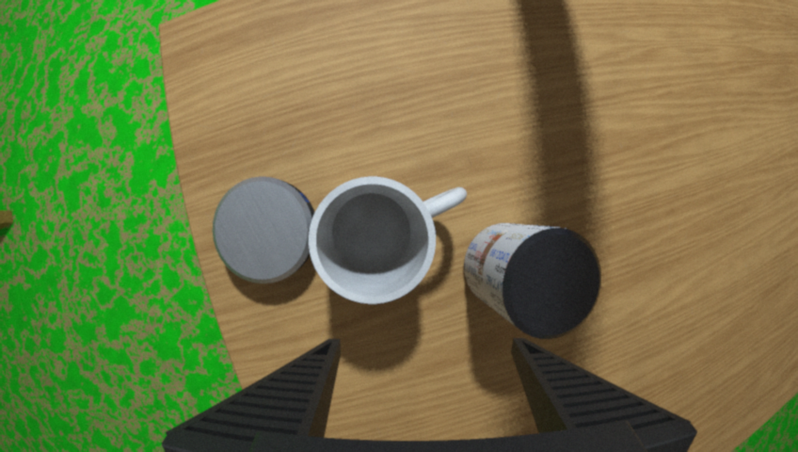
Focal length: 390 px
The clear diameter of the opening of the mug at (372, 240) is 6.7 cm.
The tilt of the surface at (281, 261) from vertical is 90 deg.
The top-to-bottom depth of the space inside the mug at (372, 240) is 9.8 cm.
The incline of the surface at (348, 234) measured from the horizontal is 0 deg.
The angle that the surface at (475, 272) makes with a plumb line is 0 deg.
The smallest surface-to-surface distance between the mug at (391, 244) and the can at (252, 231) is 0.8 cm.
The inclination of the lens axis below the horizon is 85 deg.
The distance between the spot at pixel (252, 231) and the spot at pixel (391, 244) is 11.6 cm.
